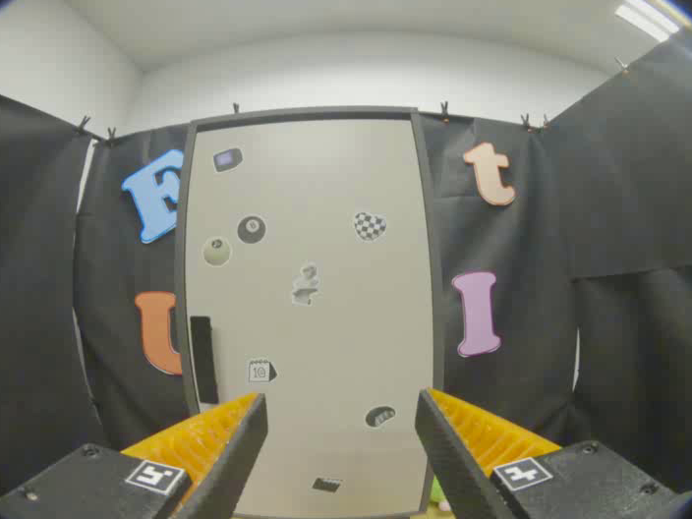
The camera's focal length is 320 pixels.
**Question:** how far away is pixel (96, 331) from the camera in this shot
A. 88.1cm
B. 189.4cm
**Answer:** A

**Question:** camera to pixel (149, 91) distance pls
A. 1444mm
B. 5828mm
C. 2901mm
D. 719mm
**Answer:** A

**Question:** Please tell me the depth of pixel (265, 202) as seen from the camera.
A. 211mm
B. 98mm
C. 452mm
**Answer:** C

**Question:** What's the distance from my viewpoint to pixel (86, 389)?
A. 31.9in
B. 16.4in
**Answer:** A

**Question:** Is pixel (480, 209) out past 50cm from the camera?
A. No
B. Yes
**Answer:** B

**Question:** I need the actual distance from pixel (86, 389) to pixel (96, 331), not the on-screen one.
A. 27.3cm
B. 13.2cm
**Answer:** A

